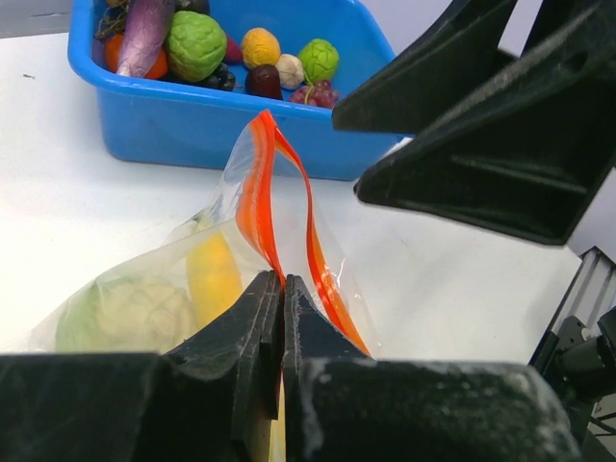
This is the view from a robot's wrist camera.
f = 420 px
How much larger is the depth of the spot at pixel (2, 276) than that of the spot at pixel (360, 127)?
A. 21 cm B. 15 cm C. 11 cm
C
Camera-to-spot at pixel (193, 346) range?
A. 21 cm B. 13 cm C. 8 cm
C
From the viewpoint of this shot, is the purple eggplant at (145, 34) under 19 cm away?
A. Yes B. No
B
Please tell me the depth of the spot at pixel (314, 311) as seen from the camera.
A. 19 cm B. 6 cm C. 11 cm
C
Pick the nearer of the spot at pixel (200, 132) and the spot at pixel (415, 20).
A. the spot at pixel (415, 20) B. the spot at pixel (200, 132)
B
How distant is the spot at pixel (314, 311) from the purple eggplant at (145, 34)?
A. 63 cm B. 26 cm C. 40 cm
C
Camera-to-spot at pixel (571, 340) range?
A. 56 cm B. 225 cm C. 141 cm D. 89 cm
A
